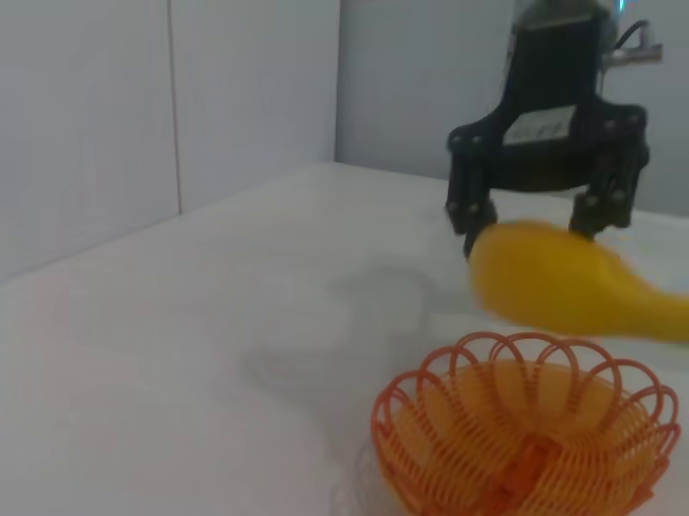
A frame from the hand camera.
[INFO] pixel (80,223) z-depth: 0.59 metres.
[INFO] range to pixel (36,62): 0.51 metres.
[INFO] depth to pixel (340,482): 0.33 metres.
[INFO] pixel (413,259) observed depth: 0.62 metres.
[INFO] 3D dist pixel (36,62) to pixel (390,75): 0.55 metres.
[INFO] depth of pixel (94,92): 0.57 metres.
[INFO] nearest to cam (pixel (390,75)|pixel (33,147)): Pixel (33,147).
